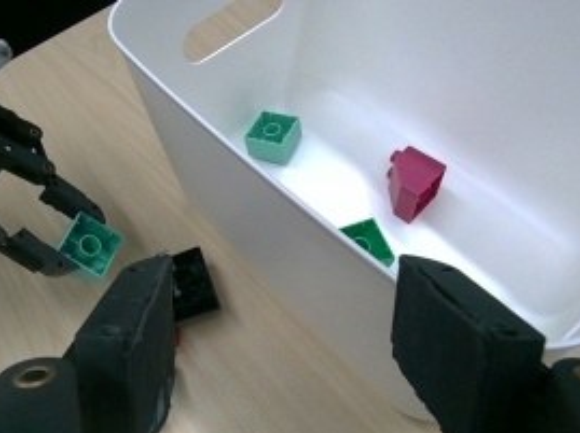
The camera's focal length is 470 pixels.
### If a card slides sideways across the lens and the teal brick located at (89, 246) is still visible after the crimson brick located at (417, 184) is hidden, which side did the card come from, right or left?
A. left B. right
B. right

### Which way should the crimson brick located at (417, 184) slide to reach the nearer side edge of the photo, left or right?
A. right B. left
A. right

